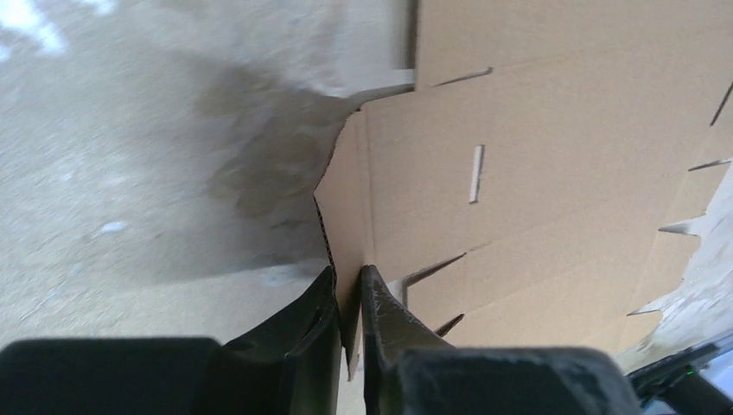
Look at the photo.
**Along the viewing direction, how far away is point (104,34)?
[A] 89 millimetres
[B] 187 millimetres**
[A]

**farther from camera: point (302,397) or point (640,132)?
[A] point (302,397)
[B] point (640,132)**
[B]

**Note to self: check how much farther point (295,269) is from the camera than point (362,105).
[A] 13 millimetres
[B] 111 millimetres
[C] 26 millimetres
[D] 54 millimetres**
[C]

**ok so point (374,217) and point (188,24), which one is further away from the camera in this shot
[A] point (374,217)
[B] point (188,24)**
[A]

